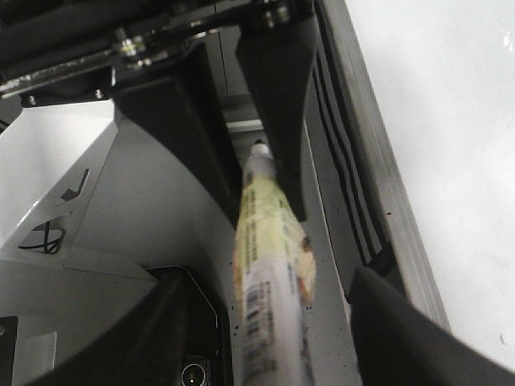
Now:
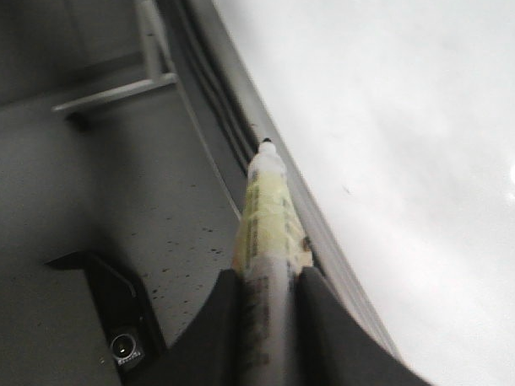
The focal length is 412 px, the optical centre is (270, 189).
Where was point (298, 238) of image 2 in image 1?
moved
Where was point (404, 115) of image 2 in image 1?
out of view
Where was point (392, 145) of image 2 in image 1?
out of view
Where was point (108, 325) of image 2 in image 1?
[185, 350]
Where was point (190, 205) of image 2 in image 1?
hidden
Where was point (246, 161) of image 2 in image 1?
[362, 233]
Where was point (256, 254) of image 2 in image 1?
moved
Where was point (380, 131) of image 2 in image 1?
out of view
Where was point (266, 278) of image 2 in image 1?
moved
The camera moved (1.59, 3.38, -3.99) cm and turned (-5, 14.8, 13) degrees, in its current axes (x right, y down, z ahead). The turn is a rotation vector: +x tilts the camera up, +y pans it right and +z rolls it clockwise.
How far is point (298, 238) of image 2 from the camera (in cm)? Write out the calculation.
Match in image 1: it moved, so can't triangulate
Depth ≈ 13.1 cm
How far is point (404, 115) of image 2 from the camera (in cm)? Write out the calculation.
Match in image 1: out of view, so can't triangulate
Depth ≈ 26.6 cm
